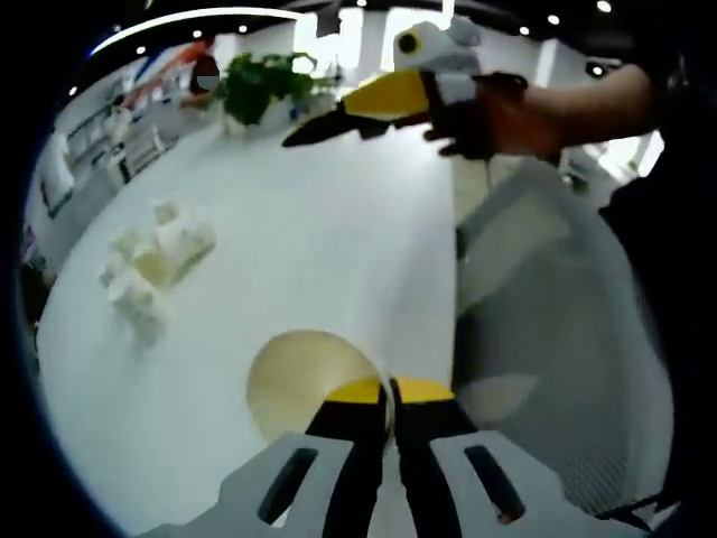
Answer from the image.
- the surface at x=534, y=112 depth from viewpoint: 138 millimeters.
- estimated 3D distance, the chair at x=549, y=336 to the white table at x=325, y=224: 310 millimeters.
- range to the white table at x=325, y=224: 327 millimeters.
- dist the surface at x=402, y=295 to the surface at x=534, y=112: 231 millimeters.
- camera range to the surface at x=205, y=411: 153 millimeters.
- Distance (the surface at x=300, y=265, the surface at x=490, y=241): 249 millimeters.
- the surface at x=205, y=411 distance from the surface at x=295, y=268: 195 millimeters.
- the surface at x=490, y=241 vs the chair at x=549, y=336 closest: The chair at x=549, y=336.
